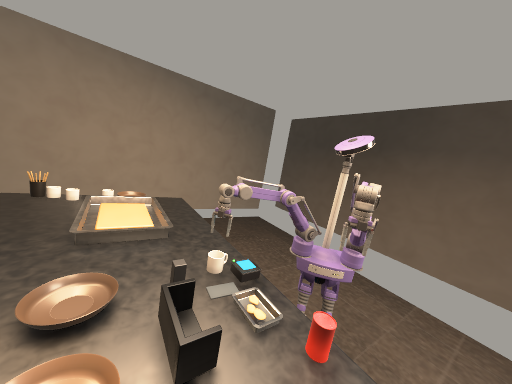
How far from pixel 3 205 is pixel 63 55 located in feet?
10.666

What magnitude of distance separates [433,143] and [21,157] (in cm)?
708.3

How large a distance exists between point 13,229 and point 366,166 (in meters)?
5.290

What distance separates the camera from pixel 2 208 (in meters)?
1.362

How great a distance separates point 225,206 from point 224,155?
436.1 centimetres

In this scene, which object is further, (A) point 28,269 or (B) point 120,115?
(B) point 120,115

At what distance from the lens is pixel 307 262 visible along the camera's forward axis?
1.383 m

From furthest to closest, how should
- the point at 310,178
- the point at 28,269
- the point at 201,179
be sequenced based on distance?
the point at 310,178, the point at 201,179, the point at 28,269

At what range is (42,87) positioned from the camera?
319.6 cm

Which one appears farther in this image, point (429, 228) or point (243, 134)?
point (243, 134)

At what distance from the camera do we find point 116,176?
401.7cm

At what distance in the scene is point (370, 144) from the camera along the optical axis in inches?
48.87

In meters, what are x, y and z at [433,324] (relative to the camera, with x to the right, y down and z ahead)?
(2.045, 1.527, 2.293)

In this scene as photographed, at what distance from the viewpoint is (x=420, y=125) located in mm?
3808

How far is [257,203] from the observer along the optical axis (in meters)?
6.227

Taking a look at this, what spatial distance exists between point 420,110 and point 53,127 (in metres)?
6.614

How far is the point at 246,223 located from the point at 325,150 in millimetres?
2971

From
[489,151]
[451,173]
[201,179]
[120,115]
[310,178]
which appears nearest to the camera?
[489,151]

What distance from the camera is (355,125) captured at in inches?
190.65

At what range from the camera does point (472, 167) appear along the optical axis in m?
3.230

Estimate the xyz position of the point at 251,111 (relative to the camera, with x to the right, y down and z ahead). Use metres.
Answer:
(-0.122, -2.177, 5.383)

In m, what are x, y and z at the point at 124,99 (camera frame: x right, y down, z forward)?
(-2.518, -1.771, 3.811)

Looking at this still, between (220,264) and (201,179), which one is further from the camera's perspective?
(201,179)
